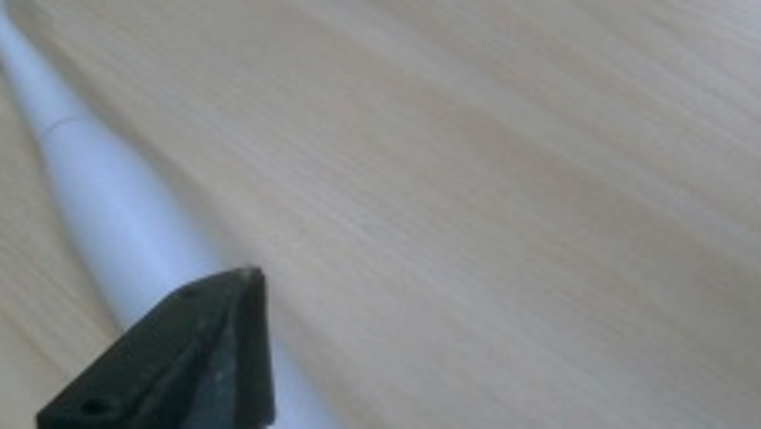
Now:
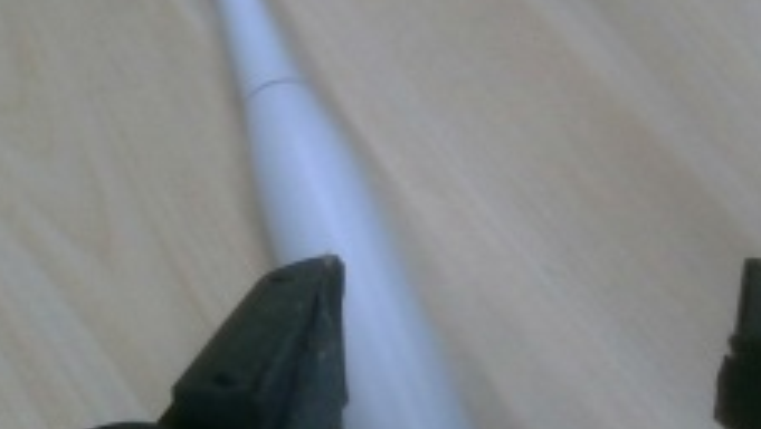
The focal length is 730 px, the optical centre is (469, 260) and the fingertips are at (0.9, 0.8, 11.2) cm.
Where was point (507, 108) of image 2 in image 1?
[306, 103]
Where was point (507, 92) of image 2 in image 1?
[304, 89]
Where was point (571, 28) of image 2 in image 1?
[353, 24]
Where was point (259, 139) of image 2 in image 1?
[61, 175]
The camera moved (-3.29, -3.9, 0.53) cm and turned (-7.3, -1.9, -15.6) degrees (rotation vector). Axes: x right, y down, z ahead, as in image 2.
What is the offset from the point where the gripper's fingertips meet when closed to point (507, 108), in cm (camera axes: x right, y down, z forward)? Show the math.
Match in image 1: (306, 103)
Lens distortion: small
Corrected for the turn = (306, 103) rotated by (7.3, 1.9, 15.6) degrees = (388, -32)
Shift in y = -32 - 108 = -140 px
Pixels from centre = -32 - 260 = -292 px
Depth = (focal length · move down - pixels from centre · move ahead) / shift = (730 · (-3.9) - (-292) · 0.53) / (-140) = (-2847 - (-154.76)) / (-140) = -2692.24 / (-140) = 19.2 cm
Right of the camera = (x - centre x) · depth / focal length = (507 - 469) · 19.2 / 730 = 1.0 cm
Down from the camera = (y - centre y) · depth / focal length = (108 - 260) · 19.2 / 730 = -4.0 cm
From the fingertips = (right, down, depth) - fingertips = (1.0, -4.0, 19.2) - (0.9, 0.8, 11.2) = (0.1, -4.8, 8.0) cm
Would closing now pinch that exact spot? no
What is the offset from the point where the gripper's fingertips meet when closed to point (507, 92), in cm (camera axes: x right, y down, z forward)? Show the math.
Match in image 1: (304, 89)
Lens distortion: small
Corrected for the turn = (304, 89) rotated by (7.3, 1.9, 15.6) degrees = (389, -47)
Shift in y = -47 - 92 = -139 px
Pixels from centre = -47 - 260 = -307 px
Depth = (focal length · move down - pixels from centre · move ahead) / shift = (730 · (-3.9) - (-307) · 0.53) / (-139) = (-2847 - (-162.71)) / (-139) = -2684.29 / (-139) = 19.3 cm
Right of the camera = (x - centre x) · depth / focal length = (507 - 469) · 19.3 / 730 = 1.0 cm
Down from the camera = (y - centre y) · depth / focal length = (92 - 260) · 19.3 / 730 = -4.4 cm
From the fingertips = (right, down, depth) - fingertips = (1.0, -4.4, 19.3) - (0.9, 0.8, 11.2) = (0.1, -5.2, 8.1) cm
Would closing now pinch that exact spot? no
